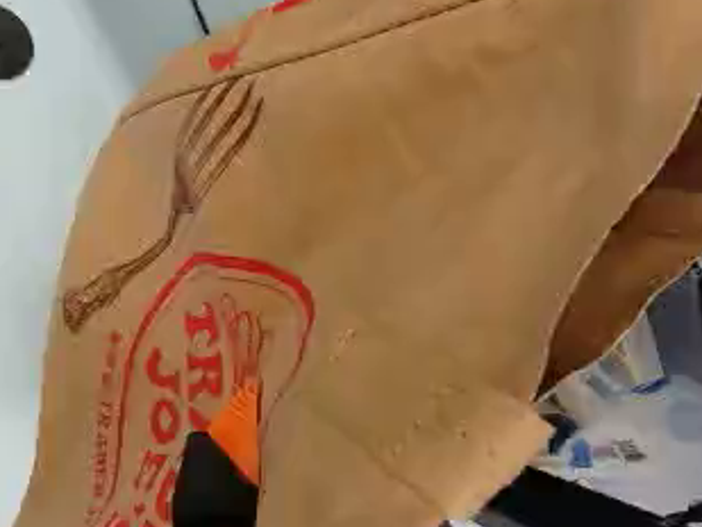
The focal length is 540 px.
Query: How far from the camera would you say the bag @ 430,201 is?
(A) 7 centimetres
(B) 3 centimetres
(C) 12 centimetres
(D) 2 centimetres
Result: C
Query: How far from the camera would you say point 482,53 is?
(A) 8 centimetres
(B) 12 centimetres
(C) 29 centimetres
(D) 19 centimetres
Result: B
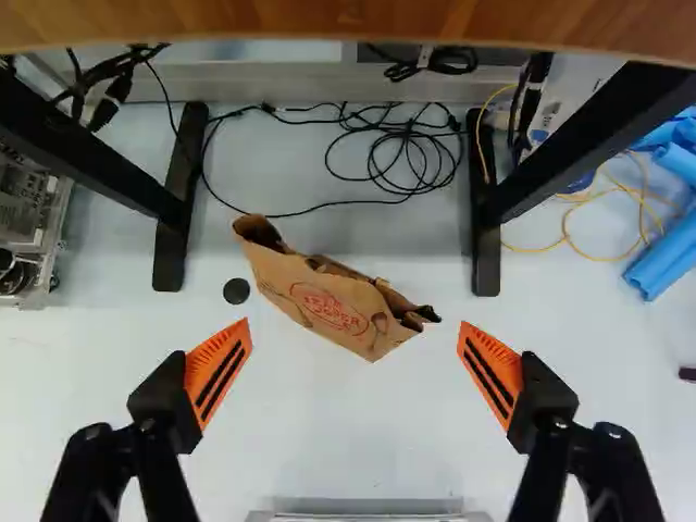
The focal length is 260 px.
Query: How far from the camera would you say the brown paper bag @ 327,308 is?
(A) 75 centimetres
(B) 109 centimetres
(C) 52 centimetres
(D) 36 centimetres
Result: C
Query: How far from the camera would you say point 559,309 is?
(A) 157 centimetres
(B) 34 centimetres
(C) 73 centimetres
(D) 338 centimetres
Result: C
